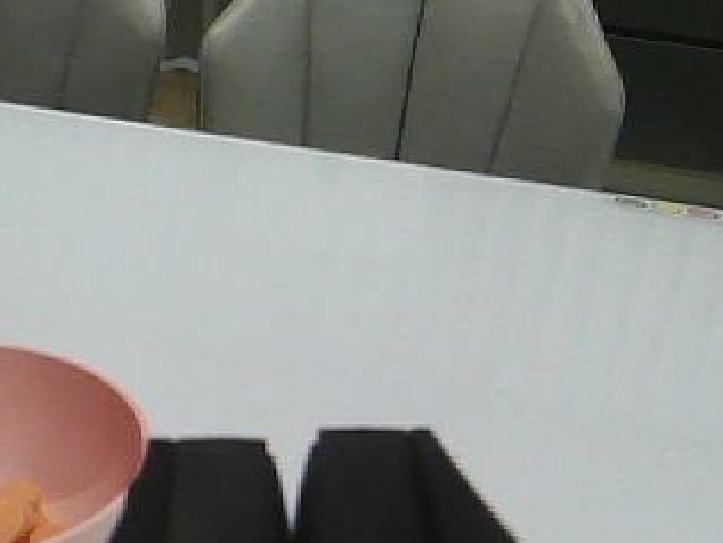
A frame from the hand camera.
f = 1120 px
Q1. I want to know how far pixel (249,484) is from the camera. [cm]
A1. roughly 10.8 cm

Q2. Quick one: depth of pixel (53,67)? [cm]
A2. roughly 134.8 cm

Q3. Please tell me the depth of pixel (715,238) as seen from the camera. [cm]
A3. roughly 85.2 cm

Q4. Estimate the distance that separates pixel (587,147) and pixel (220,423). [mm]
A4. roughly 797 mm

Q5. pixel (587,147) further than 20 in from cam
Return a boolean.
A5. true

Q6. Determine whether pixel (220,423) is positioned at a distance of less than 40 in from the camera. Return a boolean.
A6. true

